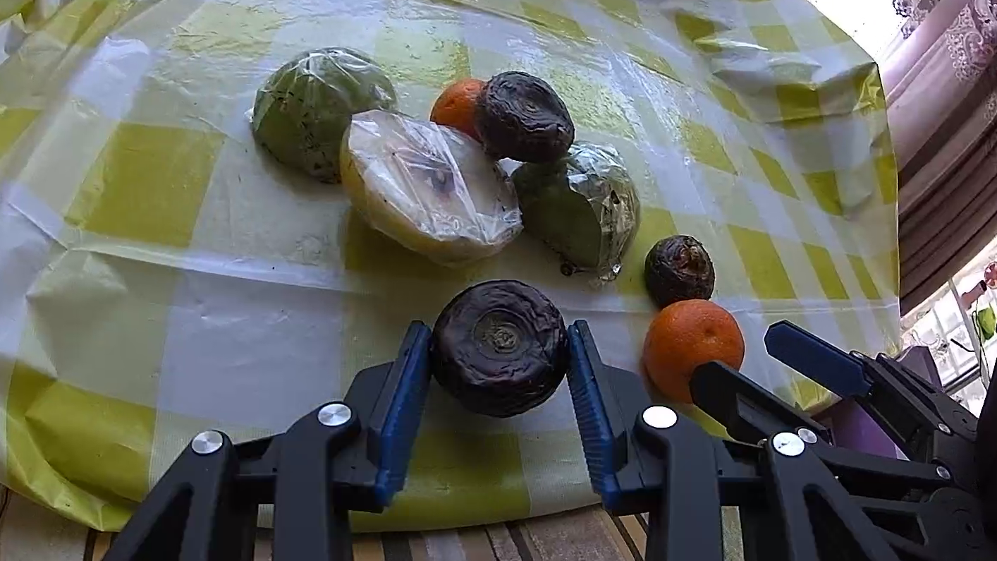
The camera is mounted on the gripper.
**Question:** Which way would a fan aimed from the small orange fruit located at (689, 334) at the pale bagged fruit located at (426, 184) push the air, right or left as seen by the camera?
**Answer:** left

**Question:** In a selfie-style mirrored version of this photo, is the small orange fruit located at (689, 334) on the right side?
**Answer:** no

**Question:** A graduated filter darkens the photo progressively toward its bottom edge. Which of the small orange fruit located at (689, 334) or the pale bagged fruit located at (426, 184) gets darkened more?
**Answer:** the small orange fruit

